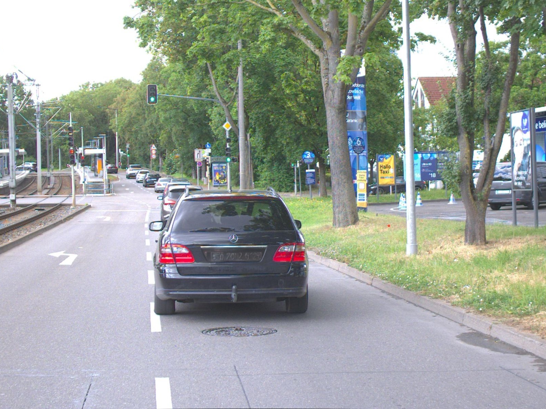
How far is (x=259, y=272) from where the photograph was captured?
12.4m

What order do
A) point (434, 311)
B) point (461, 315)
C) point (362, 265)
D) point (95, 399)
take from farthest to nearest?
point (362, 265)
point (434, 311)
point (461, 315)
point (95, 399)

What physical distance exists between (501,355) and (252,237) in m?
3.03

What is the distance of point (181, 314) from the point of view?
13229 mm

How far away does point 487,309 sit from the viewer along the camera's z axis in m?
12.6

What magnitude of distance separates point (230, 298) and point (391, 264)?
22.4 feet

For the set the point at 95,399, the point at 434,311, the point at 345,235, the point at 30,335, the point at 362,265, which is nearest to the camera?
the point at 95,399

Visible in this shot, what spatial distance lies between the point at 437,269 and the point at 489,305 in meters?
4.24

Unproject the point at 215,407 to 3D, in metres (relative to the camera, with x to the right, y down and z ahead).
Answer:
(-0.40, 1.39, 8.09)

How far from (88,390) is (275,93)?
49746mm

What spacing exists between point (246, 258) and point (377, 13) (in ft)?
61.0

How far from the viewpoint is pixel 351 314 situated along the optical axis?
546 inches

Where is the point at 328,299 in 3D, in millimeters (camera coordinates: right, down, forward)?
(745, 1272, 15773)

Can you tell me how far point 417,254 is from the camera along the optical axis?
20.2m

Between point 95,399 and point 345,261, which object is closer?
point 95,399

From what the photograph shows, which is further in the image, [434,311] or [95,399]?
[434,311]

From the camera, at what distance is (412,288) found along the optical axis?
1587 centimetres

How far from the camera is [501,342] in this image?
11294 millimetres

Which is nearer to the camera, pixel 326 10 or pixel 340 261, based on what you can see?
pixel 340 261

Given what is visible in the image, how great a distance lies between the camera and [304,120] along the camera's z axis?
2477 inches

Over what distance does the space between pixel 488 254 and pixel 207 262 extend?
7710mm

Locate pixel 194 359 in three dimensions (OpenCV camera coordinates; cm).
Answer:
(-69, 136, 1028)

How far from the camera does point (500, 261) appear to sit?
55.4 feet
